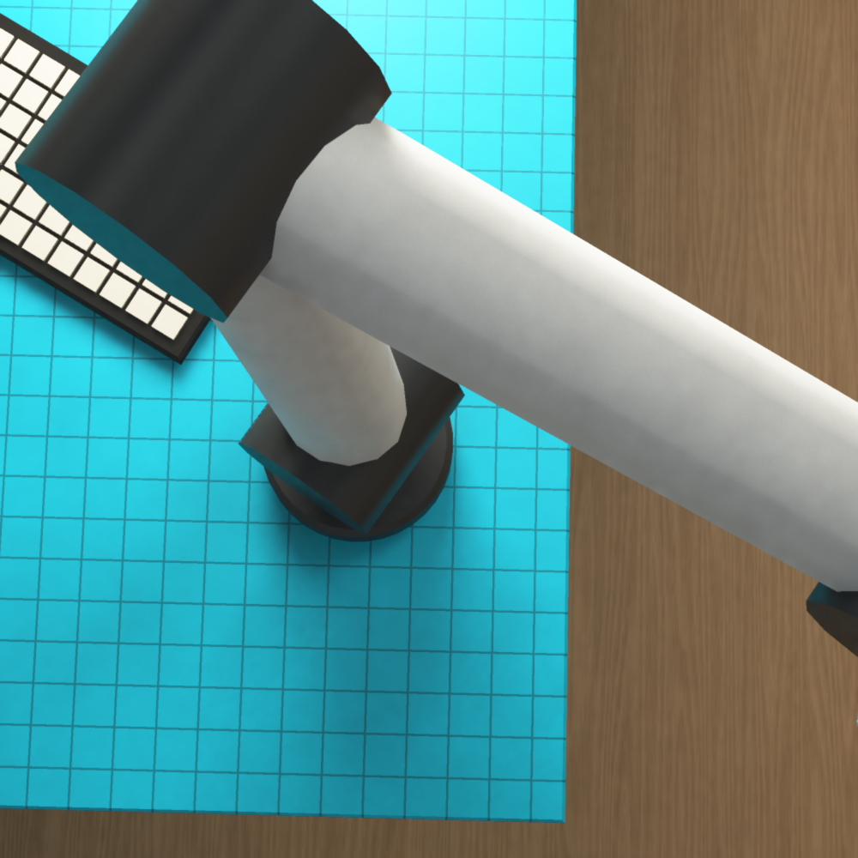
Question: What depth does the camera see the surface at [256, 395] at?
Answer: 1.24m

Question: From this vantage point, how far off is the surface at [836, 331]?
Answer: 2.14m

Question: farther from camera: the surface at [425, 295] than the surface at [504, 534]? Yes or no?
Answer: no

